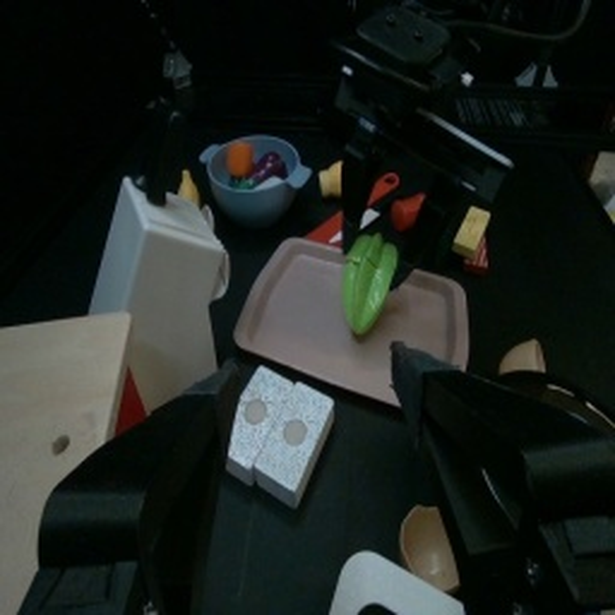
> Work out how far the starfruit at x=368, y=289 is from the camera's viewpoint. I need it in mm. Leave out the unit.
415
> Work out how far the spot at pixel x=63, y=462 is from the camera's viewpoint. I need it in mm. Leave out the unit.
203
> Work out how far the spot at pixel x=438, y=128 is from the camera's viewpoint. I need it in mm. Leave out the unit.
245
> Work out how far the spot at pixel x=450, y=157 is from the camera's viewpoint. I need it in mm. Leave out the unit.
247
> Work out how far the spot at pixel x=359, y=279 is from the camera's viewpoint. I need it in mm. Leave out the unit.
410
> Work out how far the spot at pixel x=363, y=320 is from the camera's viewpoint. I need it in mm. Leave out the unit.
417
